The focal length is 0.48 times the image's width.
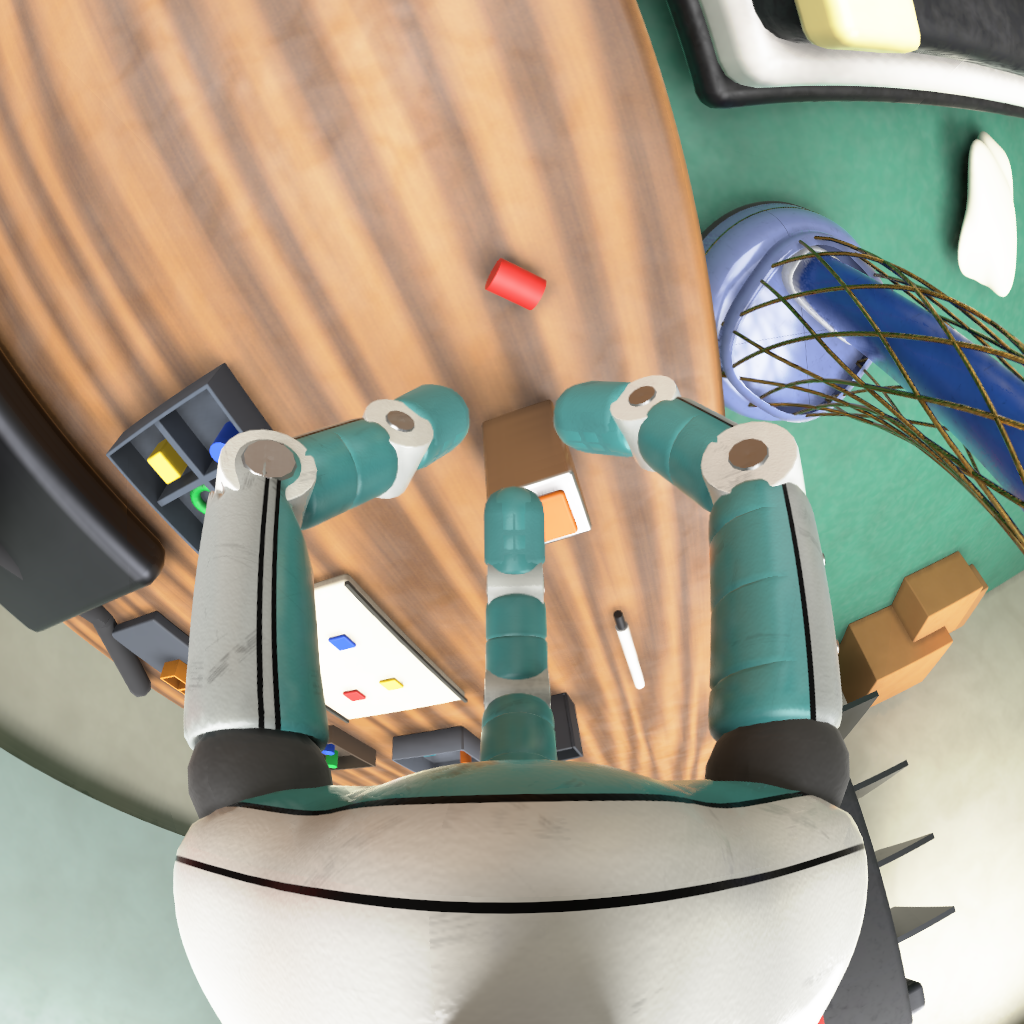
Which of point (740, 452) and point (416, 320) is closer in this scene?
point (740, 452)

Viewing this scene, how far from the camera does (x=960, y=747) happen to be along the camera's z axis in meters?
2.08

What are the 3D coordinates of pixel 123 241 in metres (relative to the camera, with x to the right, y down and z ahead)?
(-0.238, -0.166, 0.201)

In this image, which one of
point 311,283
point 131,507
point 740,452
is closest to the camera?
point 740,452

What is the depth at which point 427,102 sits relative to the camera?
0.18 metres

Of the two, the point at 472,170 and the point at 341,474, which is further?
the point at 472,170

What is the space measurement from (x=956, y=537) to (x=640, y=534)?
291.8 centimetres

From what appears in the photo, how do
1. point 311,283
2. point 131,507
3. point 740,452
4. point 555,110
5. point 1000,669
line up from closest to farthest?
1. point 740,452
2. point 555,110
3. point 311,283
4. point 131,507
5. point 1000,669

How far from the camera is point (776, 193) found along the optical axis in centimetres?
90.8

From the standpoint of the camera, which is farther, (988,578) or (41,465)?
(988,578)

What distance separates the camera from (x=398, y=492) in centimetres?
10.9

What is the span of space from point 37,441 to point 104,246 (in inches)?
6.31

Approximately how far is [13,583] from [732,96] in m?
1.31

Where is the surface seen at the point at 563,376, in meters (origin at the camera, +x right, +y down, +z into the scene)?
(0.033, -0.087, 0.307)

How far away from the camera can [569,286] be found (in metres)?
0.27

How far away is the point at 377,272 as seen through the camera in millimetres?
249

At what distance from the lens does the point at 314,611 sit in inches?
2.66

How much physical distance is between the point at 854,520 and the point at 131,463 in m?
2.31

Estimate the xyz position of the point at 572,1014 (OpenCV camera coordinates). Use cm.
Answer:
(0.3, 2.9, 1.7)

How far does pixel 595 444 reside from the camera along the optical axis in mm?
116

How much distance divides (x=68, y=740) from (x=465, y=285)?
73.23 inches

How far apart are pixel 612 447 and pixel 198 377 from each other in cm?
29.5

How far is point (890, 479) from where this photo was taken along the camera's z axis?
63.92 inches
